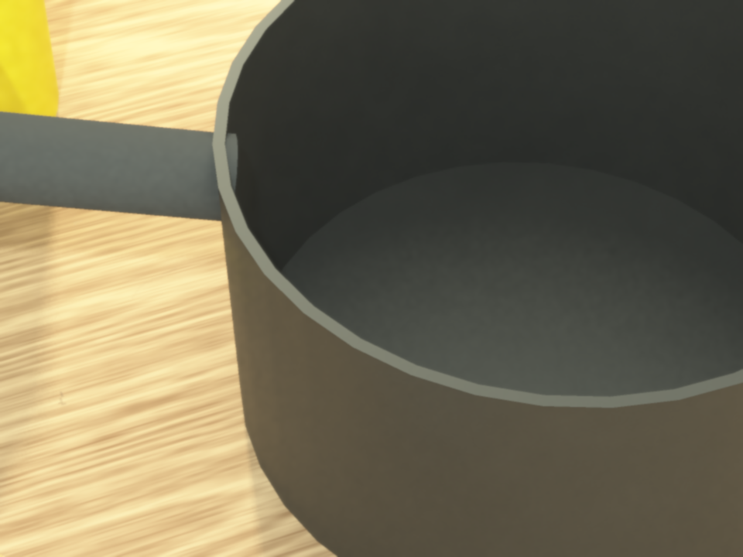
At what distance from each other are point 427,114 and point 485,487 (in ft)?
0.523

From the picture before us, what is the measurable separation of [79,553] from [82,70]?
18.6 cm

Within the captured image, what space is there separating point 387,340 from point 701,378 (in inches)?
3.49

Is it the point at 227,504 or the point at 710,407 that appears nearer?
the point at 710,407

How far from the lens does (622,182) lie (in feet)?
1.898

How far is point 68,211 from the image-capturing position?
1.882 feet

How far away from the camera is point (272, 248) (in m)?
0.540

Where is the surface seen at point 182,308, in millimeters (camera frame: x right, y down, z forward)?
(-55, 9, 549)

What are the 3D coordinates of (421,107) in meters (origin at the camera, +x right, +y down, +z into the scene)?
(0.015, -0.050, 0.559)

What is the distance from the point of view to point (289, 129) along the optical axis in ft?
1.711

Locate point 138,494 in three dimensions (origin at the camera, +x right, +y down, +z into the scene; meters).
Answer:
(-0.062, 0.058, 0.506)

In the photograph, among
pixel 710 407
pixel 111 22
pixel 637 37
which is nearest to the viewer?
pixel 710 407

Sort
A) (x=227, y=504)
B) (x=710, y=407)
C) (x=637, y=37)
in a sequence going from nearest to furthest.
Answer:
(x=710, y=407) → (x=227, y=504) → (x=637, y=37)

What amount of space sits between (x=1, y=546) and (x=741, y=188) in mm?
232

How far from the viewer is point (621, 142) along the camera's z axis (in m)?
0.570

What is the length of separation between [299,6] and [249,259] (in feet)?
0.295

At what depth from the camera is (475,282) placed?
0.551m

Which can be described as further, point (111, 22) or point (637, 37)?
point (111, 22)

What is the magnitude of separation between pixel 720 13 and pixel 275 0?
17.6 cm

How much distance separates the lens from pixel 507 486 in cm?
43.3

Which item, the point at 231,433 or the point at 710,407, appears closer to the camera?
the point at 710,407

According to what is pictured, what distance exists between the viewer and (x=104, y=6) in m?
0.636

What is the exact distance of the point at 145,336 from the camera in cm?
54.2
